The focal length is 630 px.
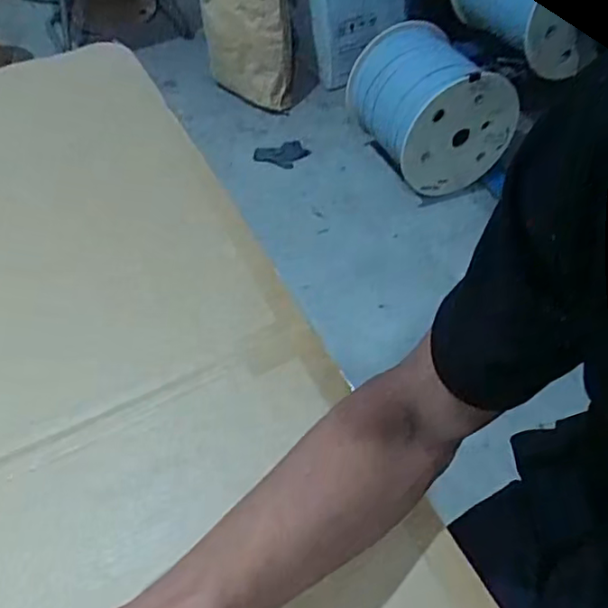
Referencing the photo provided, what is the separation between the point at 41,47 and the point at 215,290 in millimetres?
2249

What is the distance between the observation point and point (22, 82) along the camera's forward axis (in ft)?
2.957

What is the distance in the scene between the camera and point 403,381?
0.419m

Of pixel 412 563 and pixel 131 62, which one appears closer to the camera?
pixel 412 563

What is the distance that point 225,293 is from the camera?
589 mm

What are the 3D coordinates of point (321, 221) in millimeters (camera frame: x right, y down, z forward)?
(47, -220, 1688)

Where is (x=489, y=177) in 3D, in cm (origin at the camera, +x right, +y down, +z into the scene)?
(51.5, -35.2, 176.1)

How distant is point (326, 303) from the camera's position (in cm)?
152.5

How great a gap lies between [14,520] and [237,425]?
183 millimetres

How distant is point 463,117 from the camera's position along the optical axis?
1605 mm

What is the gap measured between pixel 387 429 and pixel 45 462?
0.283 metres

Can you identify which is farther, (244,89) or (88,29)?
(88,29)

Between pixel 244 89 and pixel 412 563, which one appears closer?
pixel 412 563

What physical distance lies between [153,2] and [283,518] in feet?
7.486

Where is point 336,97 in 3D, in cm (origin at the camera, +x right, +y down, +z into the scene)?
(10.5, -67.7, 208.5)

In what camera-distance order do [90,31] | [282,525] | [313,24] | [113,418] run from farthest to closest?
[90,31] > [313,24] > [113,418] > [282,525]

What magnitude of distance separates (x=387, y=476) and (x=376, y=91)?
1.479m

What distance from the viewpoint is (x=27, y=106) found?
3.057ft

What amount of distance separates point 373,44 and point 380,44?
0.034 m

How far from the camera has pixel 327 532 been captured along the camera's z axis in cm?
37.7

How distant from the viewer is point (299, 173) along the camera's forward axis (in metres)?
1.855

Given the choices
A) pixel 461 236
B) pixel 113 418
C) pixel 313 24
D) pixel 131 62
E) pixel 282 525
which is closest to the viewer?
pixel 282 525

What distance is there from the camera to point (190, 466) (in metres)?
0.502
